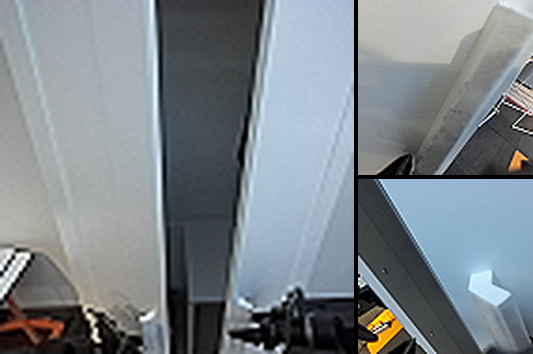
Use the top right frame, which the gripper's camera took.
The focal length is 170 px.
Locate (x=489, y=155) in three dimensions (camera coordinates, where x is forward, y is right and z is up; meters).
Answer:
(1.498, 0.387, -0.606)

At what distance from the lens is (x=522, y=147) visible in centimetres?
173.9

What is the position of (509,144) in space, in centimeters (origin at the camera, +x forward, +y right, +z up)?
(171.9, 64.6, -57.6)

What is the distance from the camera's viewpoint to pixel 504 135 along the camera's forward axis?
1.808 metres

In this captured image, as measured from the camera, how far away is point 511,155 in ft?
5.240

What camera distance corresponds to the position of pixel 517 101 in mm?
2536

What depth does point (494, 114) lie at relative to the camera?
6.791 feet

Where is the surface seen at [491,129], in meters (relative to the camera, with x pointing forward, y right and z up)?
(1.807, 0.483, -0.448)

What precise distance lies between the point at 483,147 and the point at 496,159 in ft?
0.458

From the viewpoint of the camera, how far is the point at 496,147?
1606mm

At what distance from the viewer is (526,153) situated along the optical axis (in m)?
1.687

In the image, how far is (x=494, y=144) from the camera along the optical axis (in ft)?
5.386

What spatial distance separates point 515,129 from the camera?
197.4 cm
